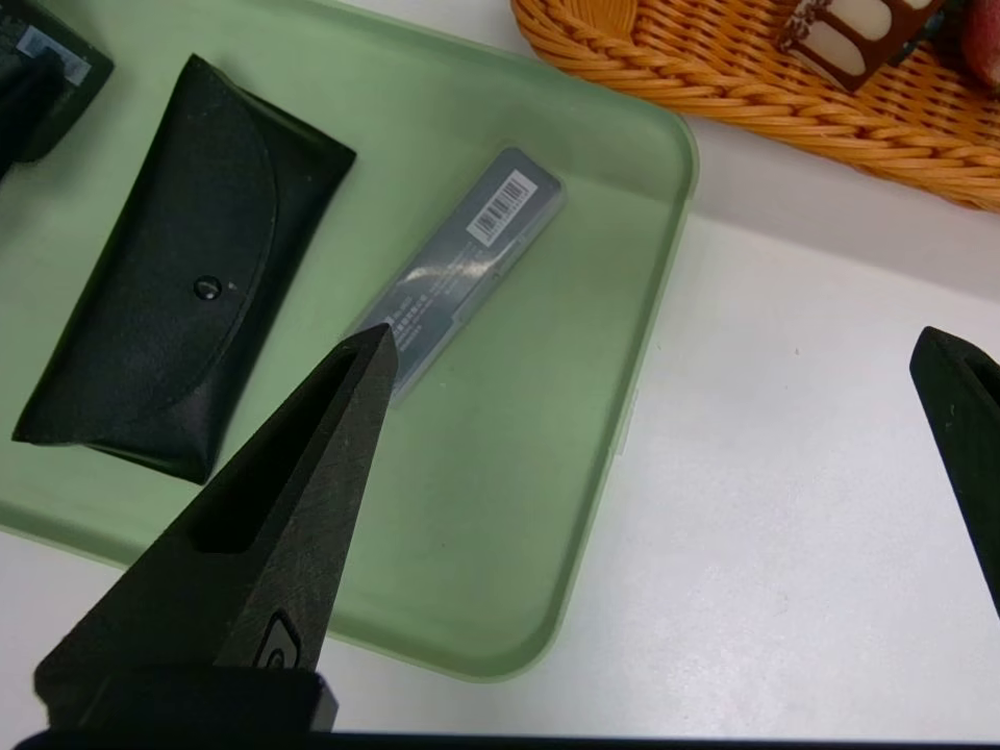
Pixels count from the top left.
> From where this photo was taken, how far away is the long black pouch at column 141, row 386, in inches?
It's 10.8 in away.
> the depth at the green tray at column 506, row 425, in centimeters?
Somewhere near 30.6 cm.
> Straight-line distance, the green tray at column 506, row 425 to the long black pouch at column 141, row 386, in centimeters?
roughly 15.1 cm
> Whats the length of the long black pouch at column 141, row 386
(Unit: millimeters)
Around 162 mm, longest side.
